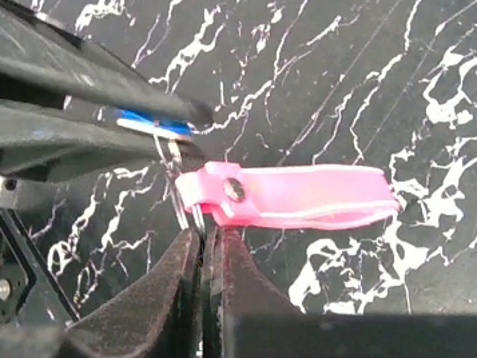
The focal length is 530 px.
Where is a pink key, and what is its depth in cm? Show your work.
Pixel: (318, 197)
Opposite edges: (286, 228), (287, 168)
Span in pixels = sqrt((287 - 286)^2 + (228 - 168)^2) = 60 px
Real span ≈ 1.9 cm
Distance = focal length * real span / span in pixels = 530 * 1.9 / 60 = 16.8 cm
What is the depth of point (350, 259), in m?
0.316
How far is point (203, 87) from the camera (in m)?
0.396
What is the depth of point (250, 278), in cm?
10.2
